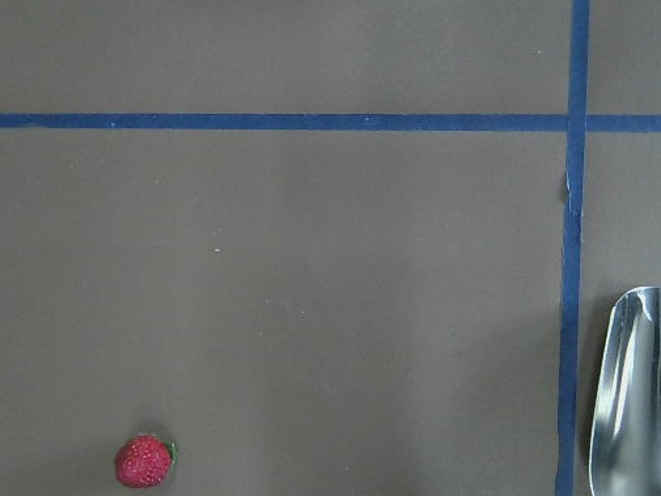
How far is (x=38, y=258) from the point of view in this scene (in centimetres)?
40.1

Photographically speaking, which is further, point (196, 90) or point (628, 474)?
point (196, 90)

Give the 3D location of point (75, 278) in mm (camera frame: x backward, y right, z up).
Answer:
(-396, -164, -20)

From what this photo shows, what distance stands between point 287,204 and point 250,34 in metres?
0.110

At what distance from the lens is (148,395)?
1.259 feet

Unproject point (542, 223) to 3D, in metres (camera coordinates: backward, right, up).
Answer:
(-0.349, 0.124, 0.015)

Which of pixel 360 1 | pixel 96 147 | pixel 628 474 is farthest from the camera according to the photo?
pixel 96 147

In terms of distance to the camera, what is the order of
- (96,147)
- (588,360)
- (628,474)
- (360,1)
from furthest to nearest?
1. (96,147)
2. (360,1)
3. (588,360)
4. (628,474)

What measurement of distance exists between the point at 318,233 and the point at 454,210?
0.083 m

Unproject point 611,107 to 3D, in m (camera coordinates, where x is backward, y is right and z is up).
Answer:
(-0.346, 0.163, 0.081)

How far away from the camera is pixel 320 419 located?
365 mm

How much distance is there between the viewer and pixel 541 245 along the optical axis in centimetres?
34.9

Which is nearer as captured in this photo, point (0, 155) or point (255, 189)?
point (255, 189)

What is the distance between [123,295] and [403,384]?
0.185 metres

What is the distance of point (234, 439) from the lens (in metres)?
0.373

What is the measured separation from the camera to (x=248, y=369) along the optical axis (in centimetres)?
37.4

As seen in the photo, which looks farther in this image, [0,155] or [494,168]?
[0,155]

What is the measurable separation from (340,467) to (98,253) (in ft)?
0.670

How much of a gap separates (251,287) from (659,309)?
23.5 cm

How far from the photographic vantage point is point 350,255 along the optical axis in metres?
0.367

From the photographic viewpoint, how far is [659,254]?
33.8 cm

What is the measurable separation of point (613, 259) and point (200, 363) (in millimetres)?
254

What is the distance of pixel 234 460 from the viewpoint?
0.372 meters
